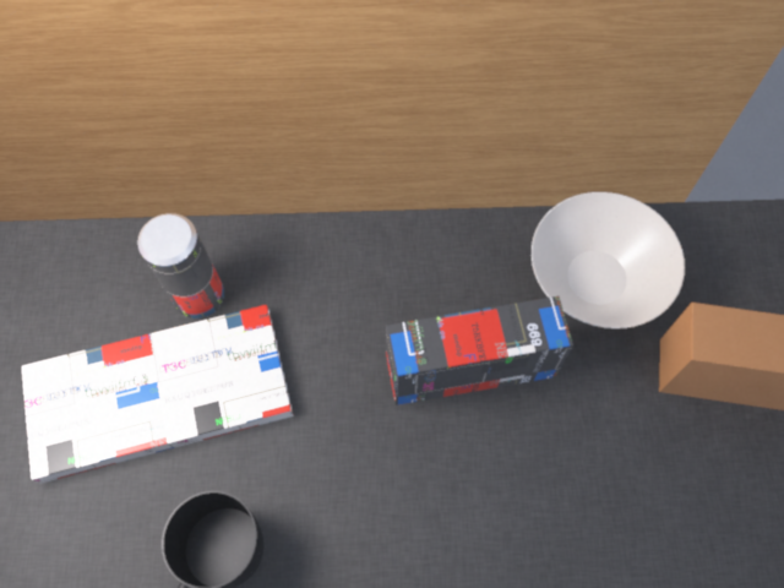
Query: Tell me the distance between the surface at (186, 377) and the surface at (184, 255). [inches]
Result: 5.4 in
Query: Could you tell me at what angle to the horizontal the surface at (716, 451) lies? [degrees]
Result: 0 degrees
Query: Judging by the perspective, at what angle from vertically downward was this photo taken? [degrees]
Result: 24 degrees
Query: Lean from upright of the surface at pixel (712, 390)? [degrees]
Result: 0 degrees
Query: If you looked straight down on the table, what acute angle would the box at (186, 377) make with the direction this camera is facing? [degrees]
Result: 76 degrees
